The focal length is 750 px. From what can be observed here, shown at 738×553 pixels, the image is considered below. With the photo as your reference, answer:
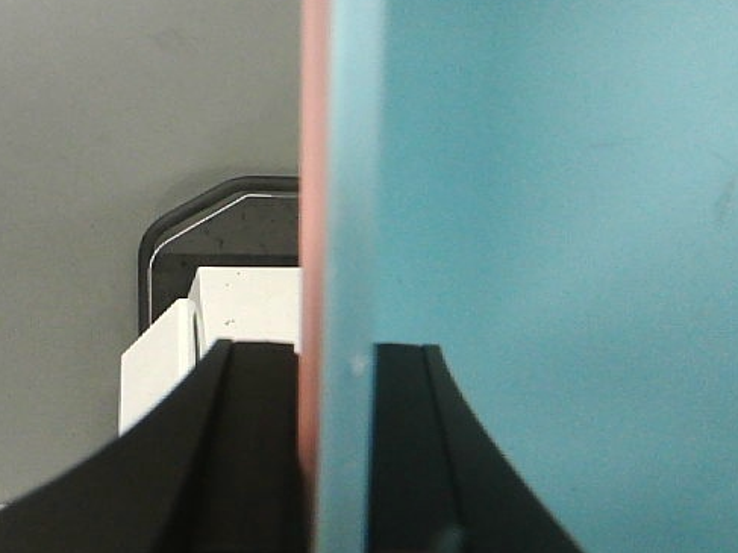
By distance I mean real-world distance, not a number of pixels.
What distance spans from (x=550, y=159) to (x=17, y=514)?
140 millimetres

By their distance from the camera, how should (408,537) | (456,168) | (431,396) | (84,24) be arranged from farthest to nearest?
(84,24) > (456,168) > (431,396) > (408,537)

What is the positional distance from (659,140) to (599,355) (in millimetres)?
54

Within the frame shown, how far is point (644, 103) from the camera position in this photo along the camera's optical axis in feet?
0.578

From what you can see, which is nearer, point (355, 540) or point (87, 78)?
point (355, 540)

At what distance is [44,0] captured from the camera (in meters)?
0.904

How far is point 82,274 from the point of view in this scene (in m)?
1.008

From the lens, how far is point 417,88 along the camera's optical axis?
16.8 centimetres

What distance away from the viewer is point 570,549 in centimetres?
7.4

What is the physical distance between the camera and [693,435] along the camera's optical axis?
0.654 ft

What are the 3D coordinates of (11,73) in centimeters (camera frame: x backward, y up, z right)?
(-92.6, 26.1, -45.9)

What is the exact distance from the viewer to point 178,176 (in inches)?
39.74

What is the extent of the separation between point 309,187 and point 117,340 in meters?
1.059

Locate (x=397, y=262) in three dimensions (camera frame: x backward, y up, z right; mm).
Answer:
(-180, 3, 7)

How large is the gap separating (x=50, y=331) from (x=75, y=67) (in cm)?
35.7

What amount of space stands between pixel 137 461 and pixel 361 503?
2.5 centimetres

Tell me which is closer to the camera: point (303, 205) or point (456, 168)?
point (303, 205)

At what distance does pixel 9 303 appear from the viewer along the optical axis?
0.994 metres

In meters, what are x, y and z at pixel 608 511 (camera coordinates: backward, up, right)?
(-0.197, -0.059, 0.060)

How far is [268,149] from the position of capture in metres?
1.069

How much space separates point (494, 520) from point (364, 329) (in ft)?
0.076

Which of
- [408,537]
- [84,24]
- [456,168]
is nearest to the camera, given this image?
[408,537]
